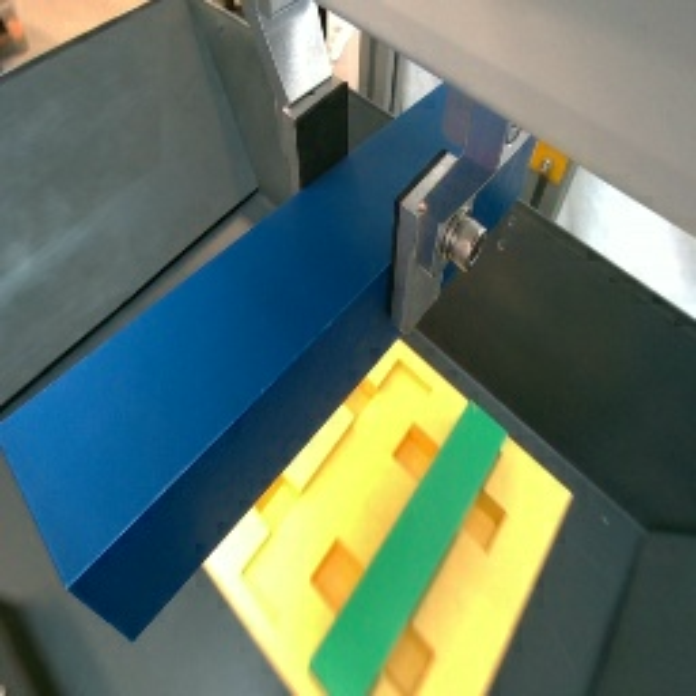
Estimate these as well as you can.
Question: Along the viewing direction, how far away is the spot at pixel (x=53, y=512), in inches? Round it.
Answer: 4 in

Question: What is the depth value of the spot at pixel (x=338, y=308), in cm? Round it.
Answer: 13 cm

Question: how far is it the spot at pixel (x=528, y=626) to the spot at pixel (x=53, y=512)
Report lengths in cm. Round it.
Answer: 37 cm

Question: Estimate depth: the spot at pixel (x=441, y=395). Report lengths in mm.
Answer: 391 mm

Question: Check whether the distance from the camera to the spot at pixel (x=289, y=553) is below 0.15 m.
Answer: No

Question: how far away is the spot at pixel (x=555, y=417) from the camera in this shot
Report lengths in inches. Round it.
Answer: 16 in

